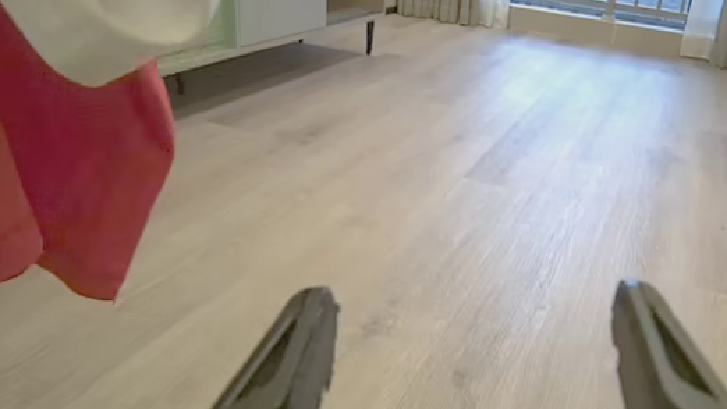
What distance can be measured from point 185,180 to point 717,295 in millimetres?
1098

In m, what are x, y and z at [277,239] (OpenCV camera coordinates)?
(-0.152, 0.065, 1.308)

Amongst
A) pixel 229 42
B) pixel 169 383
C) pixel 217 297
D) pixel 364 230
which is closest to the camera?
pixel 169 383

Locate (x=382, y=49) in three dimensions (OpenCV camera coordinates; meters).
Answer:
(0.082, -0.650, 2.921)

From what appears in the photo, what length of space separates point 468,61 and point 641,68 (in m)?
0.820

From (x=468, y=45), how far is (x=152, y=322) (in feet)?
7.867

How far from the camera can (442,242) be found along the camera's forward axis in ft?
4.347

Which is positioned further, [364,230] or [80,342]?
[364,230]

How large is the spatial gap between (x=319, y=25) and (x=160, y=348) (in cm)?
155.8

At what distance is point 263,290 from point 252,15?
3.490 feet

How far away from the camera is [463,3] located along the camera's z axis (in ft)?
12.001

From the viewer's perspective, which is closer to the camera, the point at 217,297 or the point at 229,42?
the point at 217,297

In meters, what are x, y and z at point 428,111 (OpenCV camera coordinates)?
(0.202, -0.286, 2.145)

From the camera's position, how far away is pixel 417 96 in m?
2.291

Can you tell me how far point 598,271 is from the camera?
1256mm

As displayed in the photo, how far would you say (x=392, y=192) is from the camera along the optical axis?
1535 millimetres

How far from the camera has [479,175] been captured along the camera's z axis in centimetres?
166.5

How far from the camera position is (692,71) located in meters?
3.071

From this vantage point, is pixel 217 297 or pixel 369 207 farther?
pixel 369 207

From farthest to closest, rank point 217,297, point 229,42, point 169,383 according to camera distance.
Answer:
point 229,42 > point 217,297 > point 169,383

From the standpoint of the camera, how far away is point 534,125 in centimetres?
207.6

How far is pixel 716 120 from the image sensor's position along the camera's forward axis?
2.286 m

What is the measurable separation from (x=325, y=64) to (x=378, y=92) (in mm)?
390
